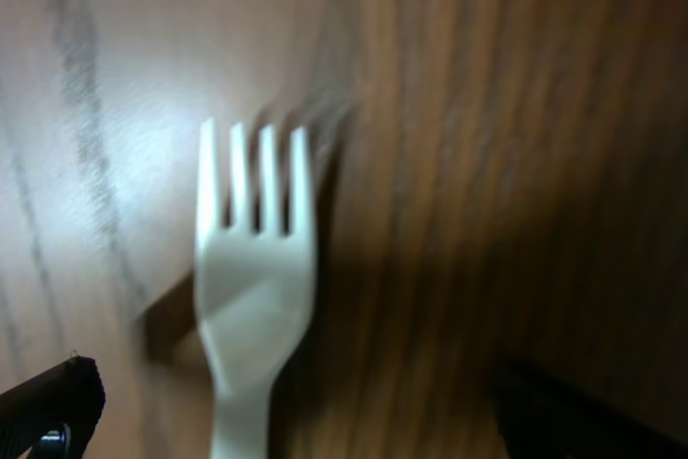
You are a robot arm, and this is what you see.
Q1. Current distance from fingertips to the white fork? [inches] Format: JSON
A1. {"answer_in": 1.1}

